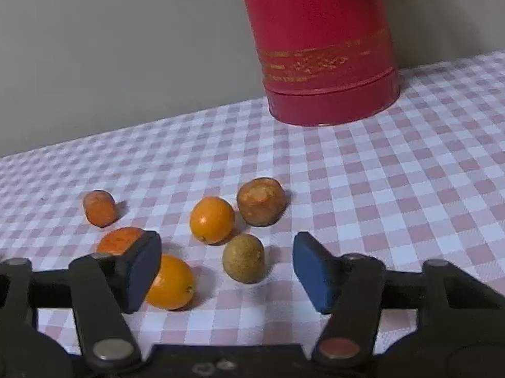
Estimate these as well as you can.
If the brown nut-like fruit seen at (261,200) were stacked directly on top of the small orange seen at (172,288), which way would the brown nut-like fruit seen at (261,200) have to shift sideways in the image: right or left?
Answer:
left
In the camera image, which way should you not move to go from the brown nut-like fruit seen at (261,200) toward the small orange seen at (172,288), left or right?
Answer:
right
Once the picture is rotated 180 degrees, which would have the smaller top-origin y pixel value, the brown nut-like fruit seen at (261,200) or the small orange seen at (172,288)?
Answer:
the small orange
